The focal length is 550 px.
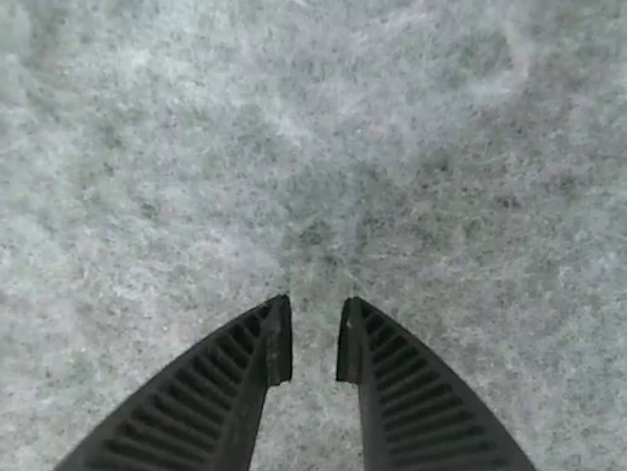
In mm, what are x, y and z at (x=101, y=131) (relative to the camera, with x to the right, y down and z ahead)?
(-50, -24, 131)

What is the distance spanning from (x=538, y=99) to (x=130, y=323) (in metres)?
0.113

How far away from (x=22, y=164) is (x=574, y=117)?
0.132m

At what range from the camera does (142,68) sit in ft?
0.424

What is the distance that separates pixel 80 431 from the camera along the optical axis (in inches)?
5.65

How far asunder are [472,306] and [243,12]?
0.089 metres

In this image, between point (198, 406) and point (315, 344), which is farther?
point (315, 344)

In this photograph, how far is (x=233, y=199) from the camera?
0.439 feet

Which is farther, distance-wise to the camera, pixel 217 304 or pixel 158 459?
pixel 217 304

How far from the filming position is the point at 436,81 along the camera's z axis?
0.129 metres

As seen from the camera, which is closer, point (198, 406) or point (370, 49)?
point (198, 406)

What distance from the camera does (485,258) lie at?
136mm

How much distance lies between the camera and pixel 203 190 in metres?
0.133

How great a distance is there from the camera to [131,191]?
0.133 meters

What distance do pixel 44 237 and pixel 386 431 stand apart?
0.309ft

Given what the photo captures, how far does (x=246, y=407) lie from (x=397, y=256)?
5.7 cm

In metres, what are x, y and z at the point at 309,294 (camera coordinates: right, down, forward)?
(-0.001, 0.015, 0.138)

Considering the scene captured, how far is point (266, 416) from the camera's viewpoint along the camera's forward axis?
0.467ft

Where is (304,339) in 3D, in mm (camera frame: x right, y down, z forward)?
(-2, 26, 139)

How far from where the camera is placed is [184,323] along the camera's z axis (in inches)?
5.47

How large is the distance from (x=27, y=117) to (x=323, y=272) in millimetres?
78
